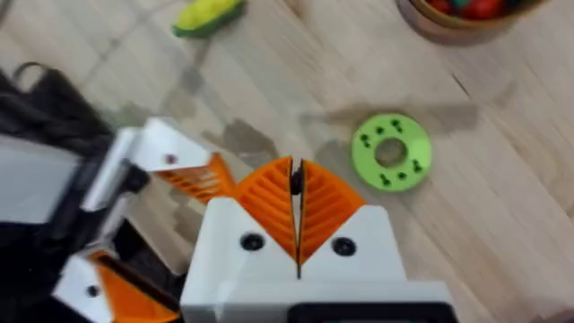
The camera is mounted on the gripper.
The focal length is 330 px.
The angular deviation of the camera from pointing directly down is 13 deg.
